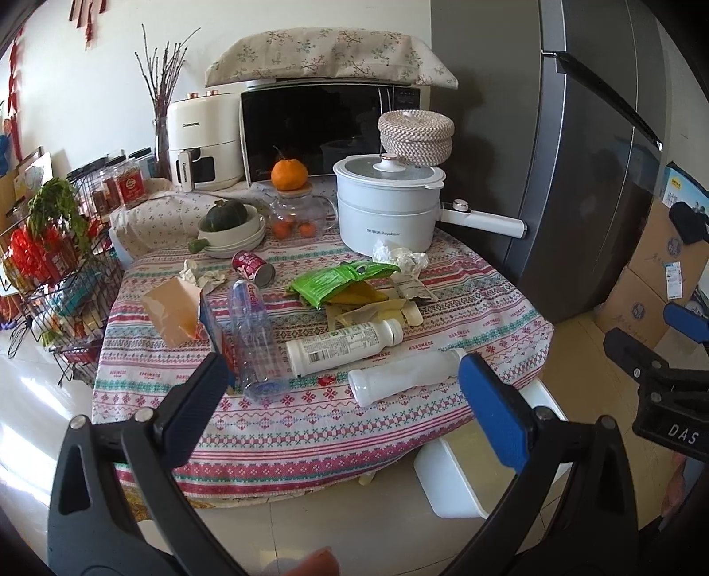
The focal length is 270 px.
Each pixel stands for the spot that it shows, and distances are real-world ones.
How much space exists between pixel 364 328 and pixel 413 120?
1.402 ft

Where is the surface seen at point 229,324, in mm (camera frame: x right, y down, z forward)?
(-189, 74, 420)

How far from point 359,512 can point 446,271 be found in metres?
0.54

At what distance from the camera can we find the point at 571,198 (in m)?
0.43

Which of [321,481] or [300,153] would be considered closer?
[321,481]

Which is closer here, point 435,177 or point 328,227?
point 435,177

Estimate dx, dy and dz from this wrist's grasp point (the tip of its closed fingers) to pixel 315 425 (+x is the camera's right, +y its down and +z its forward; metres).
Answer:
(-0.033, 0.139, 0.161)

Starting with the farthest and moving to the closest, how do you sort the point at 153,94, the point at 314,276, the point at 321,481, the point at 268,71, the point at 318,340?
1. the point at 153,94
2. the point at 268,71
3. the point at 314,276
4. the point at 318,340
5. the point at 321,481

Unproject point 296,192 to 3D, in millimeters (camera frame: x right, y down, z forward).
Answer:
(-102, -187, 560)

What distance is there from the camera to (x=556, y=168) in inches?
15.04

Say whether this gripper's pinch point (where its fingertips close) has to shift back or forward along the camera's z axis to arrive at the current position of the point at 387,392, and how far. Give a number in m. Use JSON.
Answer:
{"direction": "forward", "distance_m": 0.168}

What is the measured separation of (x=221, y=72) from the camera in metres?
0.40

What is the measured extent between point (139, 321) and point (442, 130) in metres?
0.69

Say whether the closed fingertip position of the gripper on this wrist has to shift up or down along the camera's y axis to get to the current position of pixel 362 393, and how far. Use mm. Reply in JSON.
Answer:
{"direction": "down", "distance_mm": 94}

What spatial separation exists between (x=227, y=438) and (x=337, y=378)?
166 millimetres

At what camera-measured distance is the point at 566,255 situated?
0.54 meters

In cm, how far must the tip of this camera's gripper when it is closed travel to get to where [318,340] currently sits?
21.9

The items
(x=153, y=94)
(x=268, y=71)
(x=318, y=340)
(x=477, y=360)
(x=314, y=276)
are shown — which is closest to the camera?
(x=477, y=360)

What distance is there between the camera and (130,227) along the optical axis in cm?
61.0

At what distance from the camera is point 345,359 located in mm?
345

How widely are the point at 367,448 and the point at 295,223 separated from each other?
0.50 metres

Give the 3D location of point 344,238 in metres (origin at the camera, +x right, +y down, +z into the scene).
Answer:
(0.003, -0.088, 0.579)

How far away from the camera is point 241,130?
0.54 metres

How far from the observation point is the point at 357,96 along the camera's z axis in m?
0.54

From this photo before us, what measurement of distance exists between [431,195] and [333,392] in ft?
1.25

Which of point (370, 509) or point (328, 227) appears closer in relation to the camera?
point (370, 509)

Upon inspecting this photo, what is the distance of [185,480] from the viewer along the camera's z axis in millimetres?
214
